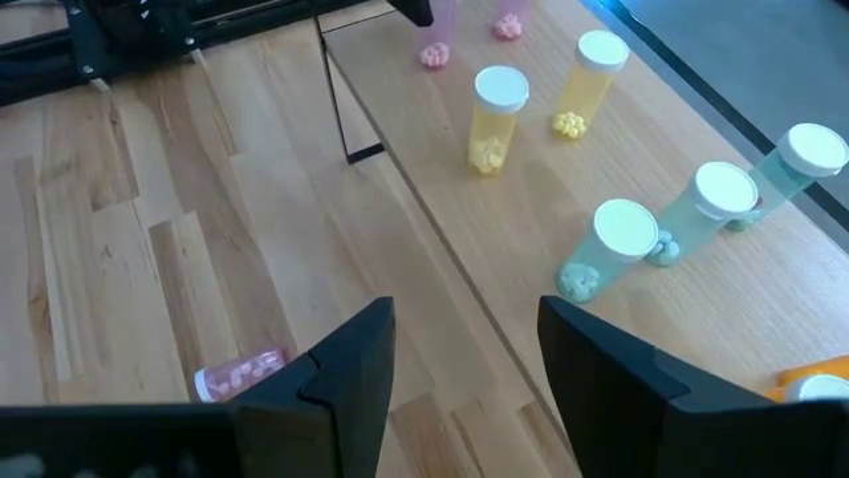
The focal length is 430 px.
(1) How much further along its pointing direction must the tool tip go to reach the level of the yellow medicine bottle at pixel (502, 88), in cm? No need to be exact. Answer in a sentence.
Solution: Depth-wise, along the approach, the yellow medicine bottle at pixel (502, 88) lies in front of the fingers by 12 centimetres.
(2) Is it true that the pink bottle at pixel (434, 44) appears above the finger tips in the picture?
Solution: Yes.
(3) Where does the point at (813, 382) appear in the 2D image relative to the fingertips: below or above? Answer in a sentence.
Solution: The point at (813, 382) appears below the fingertips in the 2D image.
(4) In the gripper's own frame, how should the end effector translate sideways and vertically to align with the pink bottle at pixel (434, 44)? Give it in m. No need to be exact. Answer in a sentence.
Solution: To line the gripper up with the pink bottle at pixel (434, 44) in its own frame, it should move 0.01 metres to the left and 0.08 metres up.
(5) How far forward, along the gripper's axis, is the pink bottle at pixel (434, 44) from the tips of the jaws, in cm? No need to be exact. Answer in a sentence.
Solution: The axial distance from the jaws to the pink bottle at pixel (434, 44) is 24 centimetres.
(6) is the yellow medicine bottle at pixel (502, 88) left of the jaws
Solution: no
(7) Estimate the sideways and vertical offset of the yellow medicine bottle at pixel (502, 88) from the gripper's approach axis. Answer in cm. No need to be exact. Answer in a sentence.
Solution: The in-plane displacement from the gripper axis to the yellow medicine bottle at pixel (502, 88) amounts to 2 centimetres to the right and 5 centimetres up.
